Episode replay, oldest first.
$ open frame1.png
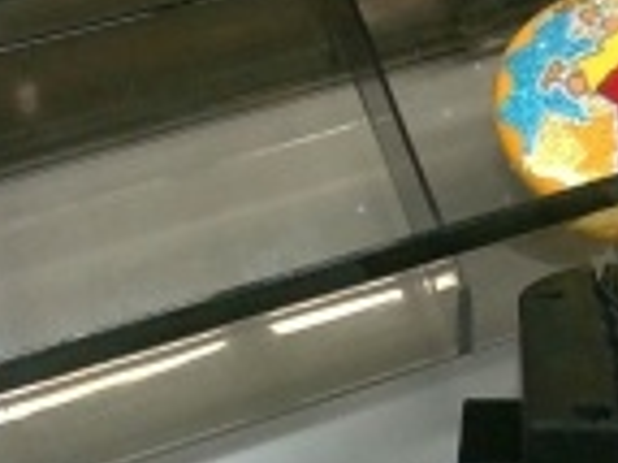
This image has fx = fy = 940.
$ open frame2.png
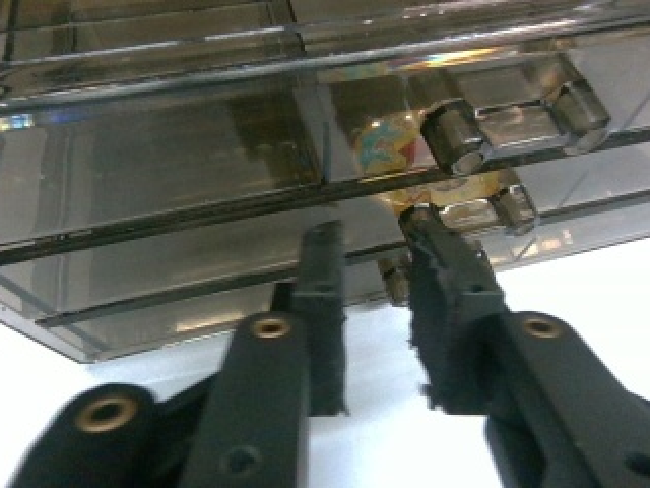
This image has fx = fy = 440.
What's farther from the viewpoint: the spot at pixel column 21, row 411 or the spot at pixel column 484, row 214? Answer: That's the spot at pixel column 21, row 411.
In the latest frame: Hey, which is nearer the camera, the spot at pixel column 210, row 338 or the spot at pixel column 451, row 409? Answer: The spot at pixel column 451, row 409.
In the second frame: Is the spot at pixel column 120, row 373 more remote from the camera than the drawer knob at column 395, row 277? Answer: yes
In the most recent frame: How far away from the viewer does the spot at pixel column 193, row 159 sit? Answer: About 7.9cm from the camera.
